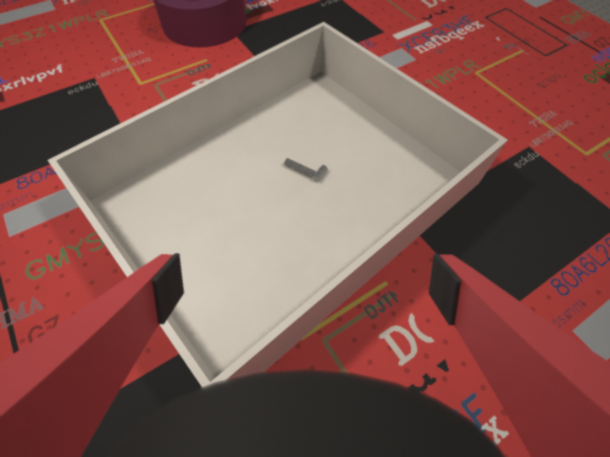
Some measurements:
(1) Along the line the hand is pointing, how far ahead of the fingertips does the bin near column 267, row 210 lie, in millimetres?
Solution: I'd say 198 millimetres.
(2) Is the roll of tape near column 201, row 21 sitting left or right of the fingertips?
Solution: Left, I think.
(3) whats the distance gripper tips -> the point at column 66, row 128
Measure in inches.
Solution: 15.0 inches in a straight line.
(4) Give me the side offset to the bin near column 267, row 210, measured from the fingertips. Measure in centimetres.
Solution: 3.6 centimetres to the left or so.
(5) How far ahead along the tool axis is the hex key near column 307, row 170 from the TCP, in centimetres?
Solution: 22.5 centimetres ahead.
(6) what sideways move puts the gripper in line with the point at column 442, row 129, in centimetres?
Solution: It comes to 13.0 centimetres to the right.
